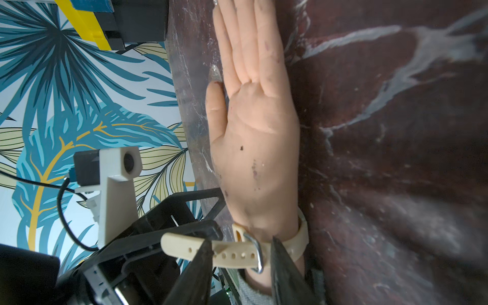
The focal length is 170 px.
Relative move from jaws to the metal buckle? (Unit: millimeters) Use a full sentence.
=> The hand-frame displacement from the fingertips to the metal buckle is 10 mm to the right, 15 mm down and 2 mm back.
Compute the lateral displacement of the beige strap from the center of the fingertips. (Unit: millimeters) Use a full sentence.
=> Relative to the jaws, the side-to-side position of the beige strap is 3 mm to the left.
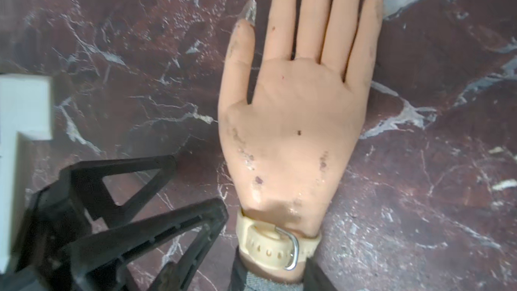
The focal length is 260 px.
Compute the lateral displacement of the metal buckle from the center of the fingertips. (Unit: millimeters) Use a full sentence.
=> Relative to the jaws, the side-to-side position of the metal buckle is 31 mm to the right.
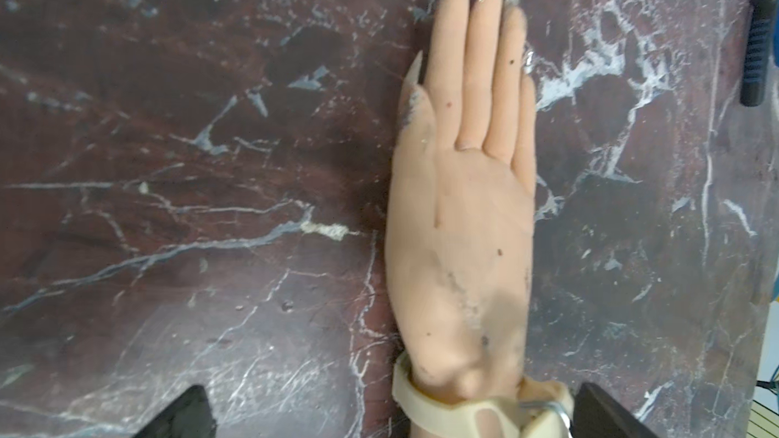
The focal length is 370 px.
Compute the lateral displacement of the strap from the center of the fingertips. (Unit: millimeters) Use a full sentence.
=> Relative to the jaws, the side-to-side position of the strap is 47 mm to the right.
